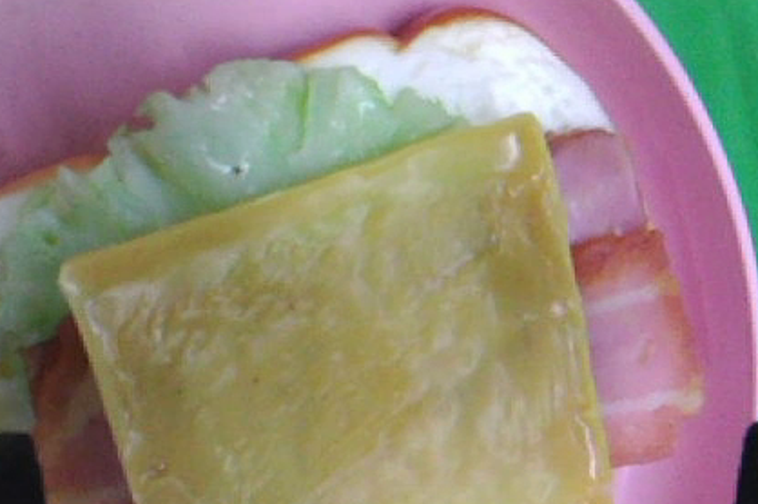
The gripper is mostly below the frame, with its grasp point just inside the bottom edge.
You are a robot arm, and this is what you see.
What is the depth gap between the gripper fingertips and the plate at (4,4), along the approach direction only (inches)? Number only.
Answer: 2.2
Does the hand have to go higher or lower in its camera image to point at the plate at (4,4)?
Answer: up
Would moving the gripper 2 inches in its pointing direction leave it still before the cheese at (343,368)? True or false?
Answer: False
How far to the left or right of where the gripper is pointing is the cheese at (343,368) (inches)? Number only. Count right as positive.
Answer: -0.3
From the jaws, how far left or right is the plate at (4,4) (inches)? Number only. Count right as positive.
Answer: -2.5
